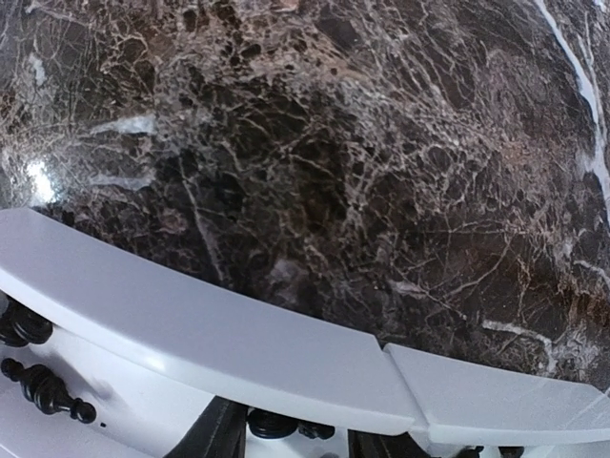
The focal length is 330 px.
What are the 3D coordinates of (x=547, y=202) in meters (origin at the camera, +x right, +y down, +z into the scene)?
(0.088, -0.009, 0.091)

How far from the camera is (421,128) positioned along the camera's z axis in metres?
0.087

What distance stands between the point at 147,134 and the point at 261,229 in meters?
0.044

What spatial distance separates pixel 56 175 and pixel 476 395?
145 mm

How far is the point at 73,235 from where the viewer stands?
83 millimetres

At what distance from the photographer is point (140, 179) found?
89 mm

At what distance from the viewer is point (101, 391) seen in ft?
0.311

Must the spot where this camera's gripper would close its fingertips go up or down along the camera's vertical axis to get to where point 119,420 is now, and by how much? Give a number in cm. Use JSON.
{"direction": "down", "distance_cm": 2.0}

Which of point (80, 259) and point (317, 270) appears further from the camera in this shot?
point (317, 270)

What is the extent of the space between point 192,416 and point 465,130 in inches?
5.07

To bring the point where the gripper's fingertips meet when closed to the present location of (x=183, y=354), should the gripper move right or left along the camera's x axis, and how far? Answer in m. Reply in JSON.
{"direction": "left", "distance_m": 0.020}

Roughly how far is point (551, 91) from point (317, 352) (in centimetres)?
11.7

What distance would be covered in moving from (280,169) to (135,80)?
0.053 metres

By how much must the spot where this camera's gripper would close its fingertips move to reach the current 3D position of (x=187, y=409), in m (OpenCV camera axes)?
(-0.037, 0.009, 0.002)

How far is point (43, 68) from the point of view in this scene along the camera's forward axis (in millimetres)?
82

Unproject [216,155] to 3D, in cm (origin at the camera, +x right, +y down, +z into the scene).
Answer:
(-2.2, -2.1, 8.8)

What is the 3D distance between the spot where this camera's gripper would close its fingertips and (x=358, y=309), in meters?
0.033

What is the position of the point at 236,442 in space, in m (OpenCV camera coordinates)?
(-0.015, 0.052, 0.068)

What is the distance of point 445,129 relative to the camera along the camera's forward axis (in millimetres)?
87

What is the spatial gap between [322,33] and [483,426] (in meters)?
0.111

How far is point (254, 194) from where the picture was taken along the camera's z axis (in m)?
0.090

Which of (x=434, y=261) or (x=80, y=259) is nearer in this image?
(x=80, y=259)

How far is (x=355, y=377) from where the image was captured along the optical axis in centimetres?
6.5

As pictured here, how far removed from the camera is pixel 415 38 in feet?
0.273
